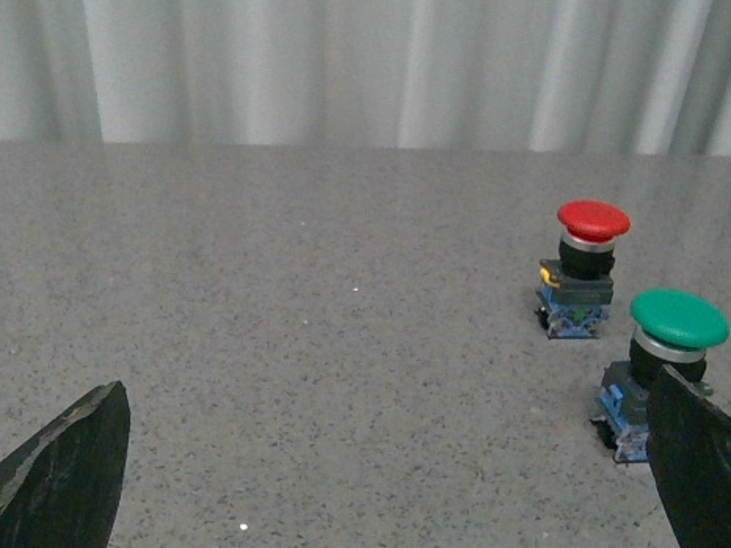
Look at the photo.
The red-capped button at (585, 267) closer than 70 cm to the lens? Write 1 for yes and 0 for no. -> 1
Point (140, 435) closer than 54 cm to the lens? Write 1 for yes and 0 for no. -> 1
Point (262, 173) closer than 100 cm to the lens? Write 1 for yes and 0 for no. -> 1
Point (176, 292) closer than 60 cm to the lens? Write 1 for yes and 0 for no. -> 1
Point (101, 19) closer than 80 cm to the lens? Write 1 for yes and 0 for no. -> 1
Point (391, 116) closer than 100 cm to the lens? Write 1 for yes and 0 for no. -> 1
